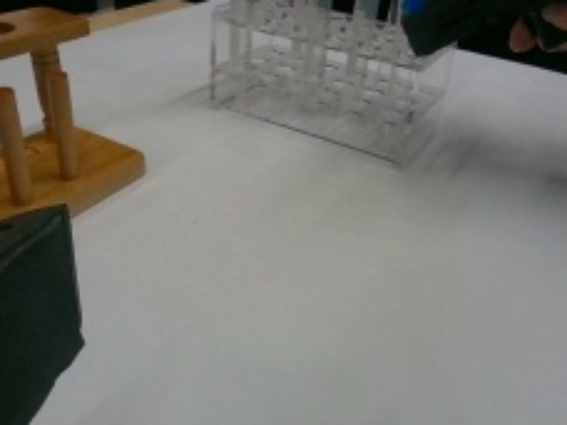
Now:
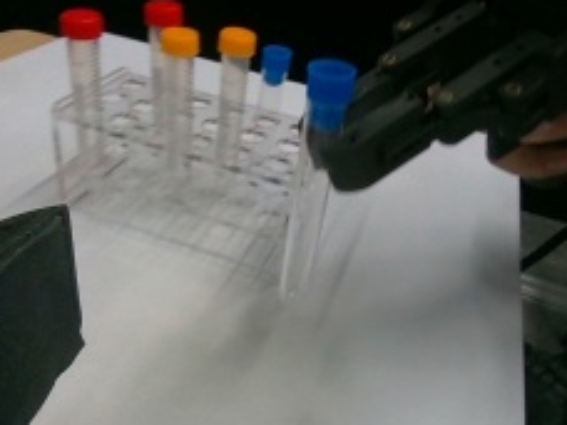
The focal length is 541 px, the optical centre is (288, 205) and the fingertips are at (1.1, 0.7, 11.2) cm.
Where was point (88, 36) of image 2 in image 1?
out of view
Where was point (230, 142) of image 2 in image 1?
[361, 47]
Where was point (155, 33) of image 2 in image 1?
out of view
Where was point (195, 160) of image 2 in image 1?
[329, 63]
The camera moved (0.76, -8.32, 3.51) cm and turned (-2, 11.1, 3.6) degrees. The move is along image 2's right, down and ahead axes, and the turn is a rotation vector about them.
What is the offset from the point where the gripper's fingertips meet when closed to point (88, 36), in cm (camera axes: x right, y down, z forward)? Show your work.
Same point in image 1: out of view, so can't triangulate
Depth ~ 28.9 cm
Right of the camera ~ -10.8 cm
Down from the camera ~ -9.2 cm
From the fingertips = (right, down, depth) - fingertips = (-10.8, -9.2, 28.9) - (1.1, 0.7, 11.2) = (-11.9, -9.9, 17.7) cm
Between the fingers? no
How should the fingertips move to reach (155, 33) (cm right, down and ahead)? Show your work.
Same point in image 1: out of view, so can't triangulate
Depth ~ 32.6 cm
Right of the camera ~ -8.1 cm
Down from the camera ~ -10.5 cm
From the fingertips = (right, down, depth) - fingertips = (-8.1, -10.5, 32.6) - (1.1, 0.7, 11.2) = (-9.2, -11.2, 21.4) cm
Between the fingers? no
